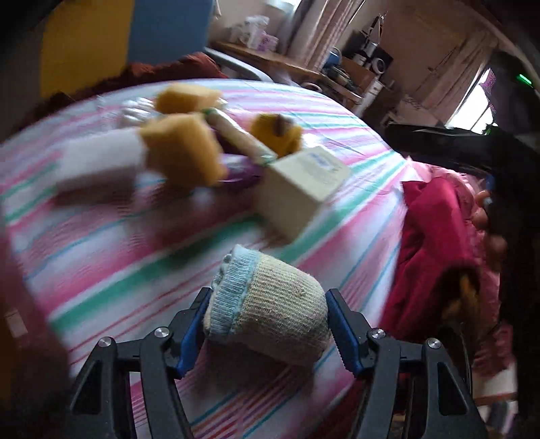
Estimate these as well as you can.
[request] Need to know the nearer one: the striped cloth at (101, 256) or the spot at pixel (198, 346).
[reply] The spot at pixel (198, 346) is nearer the lens.
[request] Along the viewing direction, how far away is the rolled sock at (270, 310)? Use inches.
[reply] 3.7 in.
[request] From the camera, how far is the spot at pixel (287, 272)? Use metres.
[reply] Roughly 0.110 m from the viewpoint.
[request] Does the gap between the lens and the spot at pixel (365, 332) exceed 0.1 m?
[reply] No.
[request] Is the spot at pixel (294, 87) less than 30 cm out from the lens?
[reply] No.
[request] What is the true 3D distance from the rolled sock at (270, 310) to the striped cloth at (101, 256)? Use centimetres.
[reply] The distance is about 13.1 cm.
